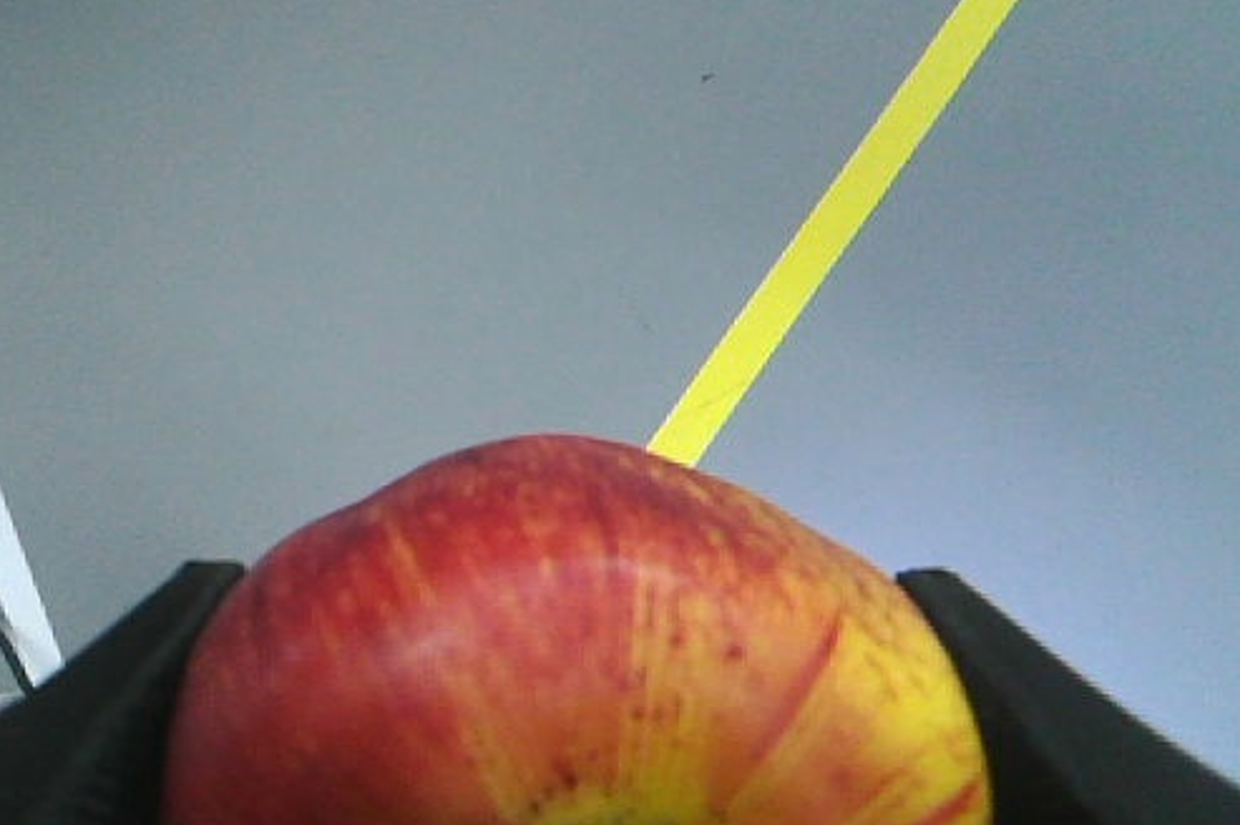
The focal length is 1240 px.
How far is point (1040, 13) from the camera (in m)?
1.35
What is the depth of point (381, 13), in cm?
174.0
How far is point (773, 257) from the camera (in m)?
1.32
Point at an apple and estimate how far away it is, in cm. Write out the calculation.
Position in the image: (554, 718)
Endpoints: (174, 711), (969, 711)
Size in the image = 969 − 174 = 795 px
True size ≈ 6.2 cm
Depth = focal length × true size ÷ size in the image = 1240 × 6.2 ÷ 795 = 9.7 cm
